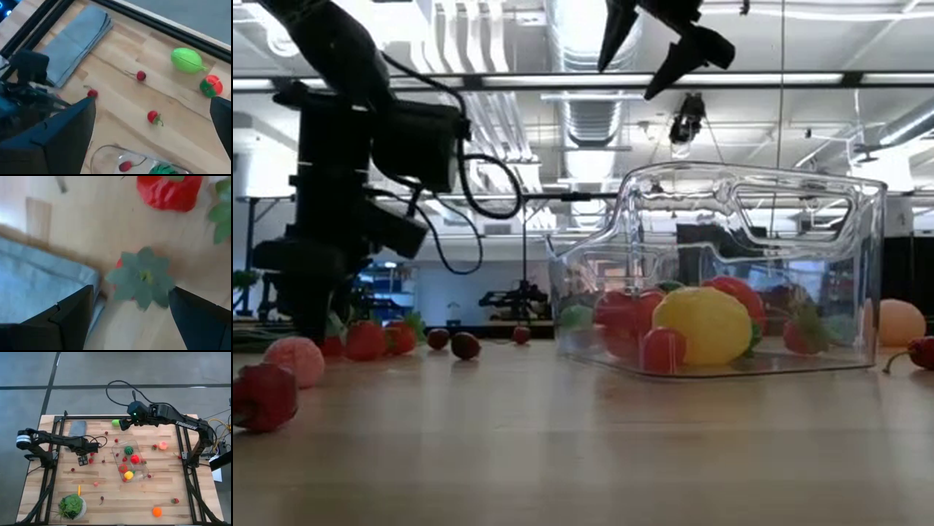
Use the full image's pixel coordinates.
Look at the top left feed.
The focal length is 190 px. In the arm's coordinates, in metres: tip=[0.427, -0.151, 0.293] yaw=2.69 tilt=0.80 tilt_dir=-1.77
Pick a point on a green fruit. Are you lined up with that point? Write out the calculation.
Green fruit: at (186, 60)
Going straight down, the gripper lands at: (182, 140)
Error right in the picture: about 0.022 m
Error up in the picture: about 0.154 m
Picture right, in the arm's axes = (cos(yaw), sin(yaw)) = (cos(2.69), sin(2.69)) = (-0.900, 0.436)
Picture up, in the arm's axes = (-sin(yaw), cos(yaw)) = (-0.436, -0.900)
Move = error right * picture right + error up * picture up = 0.022 * (-0.900, 0.436) + 0.154 * (-0.436, -0.900) = (-0.087, -0.129) m
New position = tip + move = (0.427, -0.151) + (-0.087, -0.129) = (0.340, -0.280) m
Distance to move = sqrt((-0.087)^2 + (-0.129)^2) = 0.156 m
Lined up (within 0.02 m)? 0.156 >= 0.02, so no
